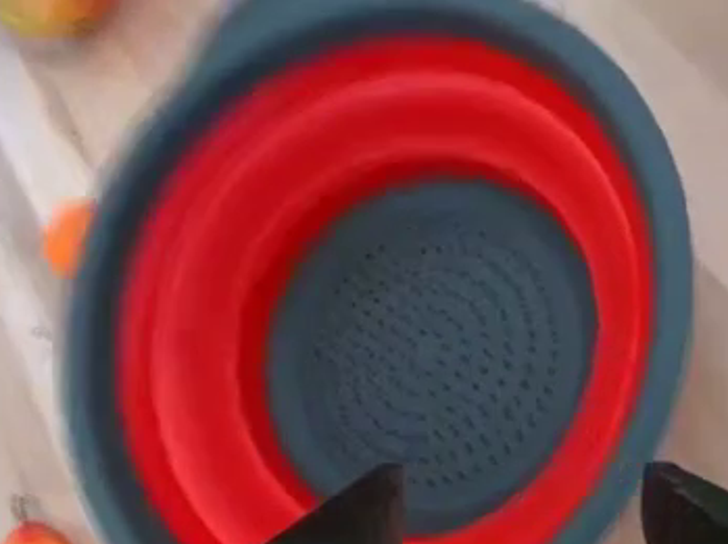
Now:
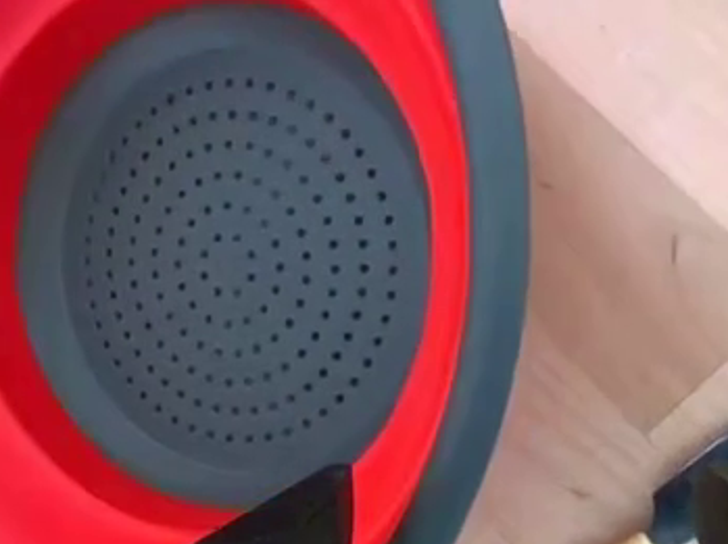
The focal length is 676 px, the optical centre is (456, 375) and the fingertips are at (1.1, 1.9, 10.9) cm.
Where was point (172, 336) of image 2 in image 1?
[369, 398]
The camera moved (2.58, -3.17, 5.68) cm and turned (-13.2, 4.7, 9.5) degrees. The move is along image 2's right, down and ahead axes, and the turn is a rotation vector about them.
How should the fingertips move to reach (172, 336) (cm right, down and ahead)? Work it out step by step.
In image 1: (369, 398)
Lens distortion: small
With the camera's turn undone = (369, 398) rotated by (13.2, -4.7, -9.5) degrees = (302, 260)
Parallax in x = 302 - 172 = 130 px
Pixels from centre = 302 - 456 = -154 px
Depth = (focal length * move right - pixels from centre * move ahead) / parallax = (676 * 2.58 - (-154) * 5.68) / 130 = (1744.08 - (-874.72)) / 130 = 2618.8 / 130 = 20.1 cm
Right of the camera = (x - centre x) * depth / focal length = (172 - 456) * 20.1 / 676 = -8.4 cm
Down from the camera = (y - centre y) * depth / focal length = (336 - 375) * 20.1 / 676 = -1.2 cm
From the fingertips = (right, down, depth) - fingertips = (-8.4, -1.2, 20.1) - (1.1, 1.9, 10.9) = (-9.5, -3.1, 9.2) cm
Between the fingers? no
